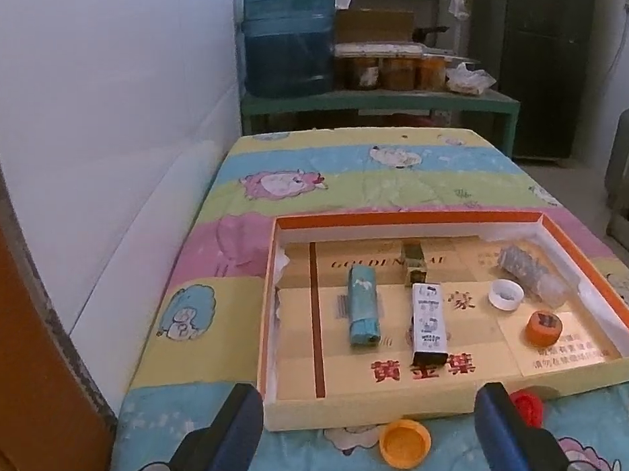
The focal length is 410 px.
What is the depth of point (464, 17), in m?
1.784
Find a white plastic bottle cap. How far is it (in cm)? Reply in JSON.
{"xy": [504, 293], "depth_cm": 35.7}
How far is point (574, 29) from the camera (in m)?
1.725
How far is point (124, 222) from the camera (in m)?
0.289
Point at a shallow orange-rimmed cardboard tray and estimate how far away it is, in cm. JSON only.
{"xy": [317, 381], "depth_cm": 28.0}
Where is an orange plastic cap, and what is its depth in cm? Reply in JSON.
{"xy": [403, 439], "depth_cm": 23.9}
